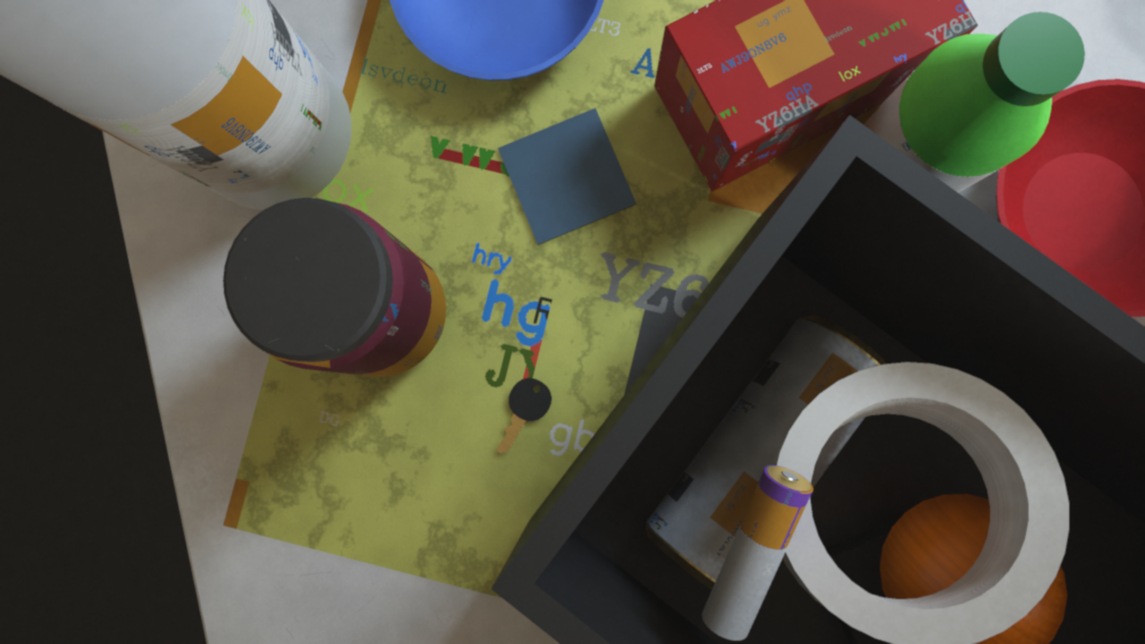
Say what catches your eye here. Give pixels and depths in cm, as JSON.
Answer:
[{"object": "box", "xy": [789, 71], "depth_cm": 39.8}, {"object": "jar", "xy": [332, 291], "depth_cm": 34.3}]

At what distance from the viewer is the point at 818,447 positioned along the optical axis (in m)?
0.334

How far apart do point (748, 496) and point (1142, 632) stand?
8.80 inches

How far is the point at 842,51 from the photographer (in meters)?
0.399

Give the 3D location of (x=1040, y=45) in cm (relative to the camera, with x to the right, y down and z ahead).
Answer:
(16.5, -9.8, 31.3)

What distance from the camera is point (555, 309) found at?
1.544 feet

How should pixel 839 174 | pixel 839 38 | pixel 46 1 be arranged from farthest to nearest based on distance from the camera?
pixel 839 38 → pixel 839 174 → pixel 46 1

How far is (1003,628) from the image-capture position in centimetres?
31.0

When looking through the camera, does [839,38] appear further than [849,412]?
Yes

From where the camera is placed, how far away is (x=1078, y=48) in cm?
31.2

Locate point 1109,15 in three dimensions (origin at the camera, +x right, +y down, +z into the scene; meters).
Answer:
(0.289, -0.165, 0.477)

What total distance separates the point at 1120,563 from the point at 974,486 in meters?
0.081

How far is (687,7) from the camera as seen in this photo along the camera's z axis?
0.483m

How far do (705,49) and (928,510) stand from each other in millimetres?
227

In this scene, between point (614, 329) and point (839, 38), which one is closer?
point (839, 38)

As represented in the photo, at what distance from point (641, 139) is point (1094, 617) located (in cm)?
33.6

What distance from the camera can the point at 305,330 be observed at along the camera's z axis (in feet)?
1.122

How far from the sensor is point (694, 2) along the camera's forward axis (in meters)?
0.484
